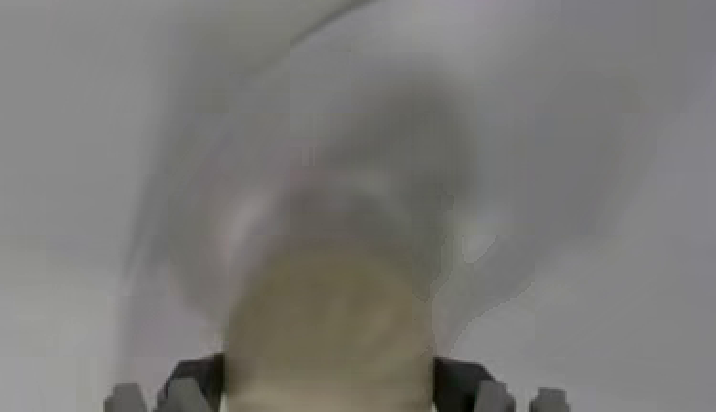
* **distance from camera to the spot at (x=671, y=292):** 266 mm.
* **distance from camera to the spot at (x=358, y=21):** 239 mm.
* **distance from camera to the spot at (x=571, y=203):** 260 mm.
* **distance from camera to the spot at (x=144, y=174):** 243 mm.
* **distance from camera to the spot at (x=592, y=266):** 262 mm.
